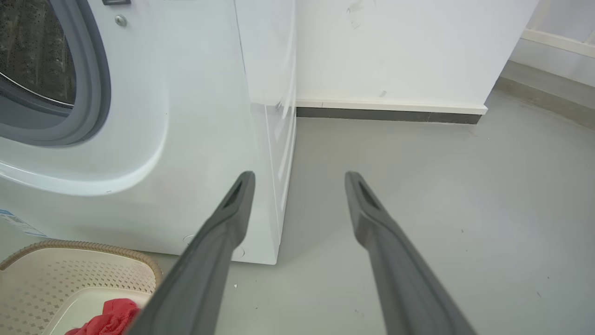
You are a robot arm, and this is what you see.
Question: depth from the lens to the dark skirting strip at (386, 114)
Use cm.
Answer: 85.9 centimetres

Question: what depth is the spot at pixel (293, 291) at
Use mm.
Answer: 459 millimetres

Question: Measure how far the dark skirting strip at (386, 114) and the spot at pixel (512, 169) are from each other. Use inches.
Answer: 16.9 inches

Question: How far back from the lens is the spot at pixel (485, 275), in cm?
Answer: 47.0 centimetres

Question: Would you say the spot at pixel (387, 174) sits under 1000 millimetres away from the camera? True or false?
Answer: True

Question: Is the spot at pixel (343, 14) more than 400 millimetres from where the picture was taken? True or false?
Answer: True

